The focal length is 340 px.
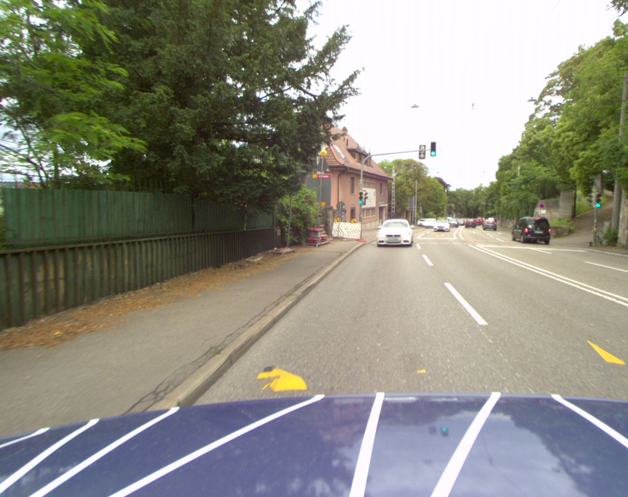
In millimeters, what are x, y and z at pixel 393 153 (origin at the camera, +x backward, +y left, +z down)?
(-21356, -5312, -6186)

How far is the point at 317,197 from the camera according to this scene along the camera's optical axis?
1590cm

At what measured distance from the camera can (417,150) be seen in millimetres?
20853

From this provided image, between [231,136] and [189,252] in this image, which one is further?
[189,252]

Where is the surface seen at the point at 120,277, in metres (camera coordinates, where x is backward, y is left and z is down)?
(-6.50, 3.07, 0.43)

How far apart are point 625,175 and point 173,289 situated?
18.2m

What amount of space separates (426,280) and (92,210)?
6.63 meters

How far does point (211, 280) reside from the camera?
8523 millimetres

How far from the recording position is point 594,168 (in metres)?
22.5

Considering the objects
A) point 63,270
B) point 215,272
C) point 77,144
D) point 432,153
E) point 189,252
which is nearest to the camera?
point 77,144

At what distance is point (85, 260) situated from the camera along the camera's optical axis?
5.84 m

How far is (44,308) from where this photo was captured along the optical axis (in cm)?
530

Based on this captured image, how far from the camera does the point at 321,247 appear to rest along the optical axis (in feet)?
54.6

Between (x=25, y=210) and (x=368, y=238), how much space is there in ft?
69.1

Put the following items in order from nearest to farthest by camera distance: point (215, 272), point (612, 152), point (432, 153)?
point (215, 272), point (612, 152), point (432, 153)

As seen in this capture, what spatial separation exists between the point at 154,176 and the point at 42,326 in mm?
3581

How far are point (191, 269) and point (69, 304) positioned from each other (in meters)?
2.92

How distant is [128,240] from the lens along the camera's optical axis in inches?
262

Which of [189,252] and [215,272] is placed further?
[215,272]

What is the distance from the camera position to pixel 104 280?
6.16 meters

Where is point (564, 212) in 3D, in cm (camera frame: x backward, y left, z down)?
(-2761, -2319, -321)

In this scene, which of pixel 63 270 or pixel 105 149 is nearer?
pixel 63 270

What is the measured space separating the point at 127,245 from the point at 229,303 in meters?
1.93
